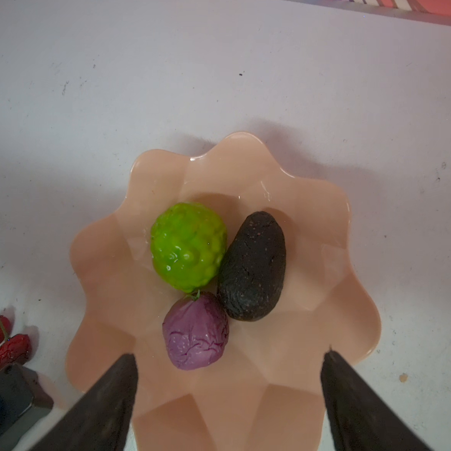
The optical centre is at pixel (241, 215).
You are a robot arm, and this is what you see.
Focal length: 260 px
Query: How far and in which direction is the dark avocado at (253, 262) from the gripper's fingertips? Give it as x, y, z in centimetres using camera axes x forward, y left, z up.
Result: (11.6, -1.9, 1.7)
